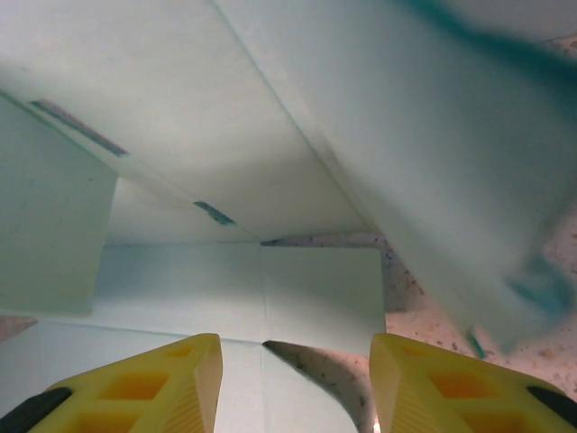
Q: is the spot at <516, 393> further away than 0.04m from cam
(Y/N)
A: Y
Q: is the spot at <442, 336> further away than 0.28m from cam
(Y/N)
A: N
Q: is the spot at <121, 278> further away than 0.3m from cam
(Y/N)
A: N
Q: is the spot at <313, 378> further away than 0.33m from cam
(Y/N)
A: N
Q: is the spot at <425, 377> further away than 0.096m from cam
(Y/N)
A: N
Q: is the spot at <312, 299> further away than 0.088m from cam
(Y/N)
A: Y
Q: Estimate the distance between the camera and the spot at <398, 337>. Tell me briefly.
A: Close to 0.085m.
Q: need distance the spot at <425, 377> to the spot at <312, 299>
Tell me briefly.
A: Somewhere around 0.072m.
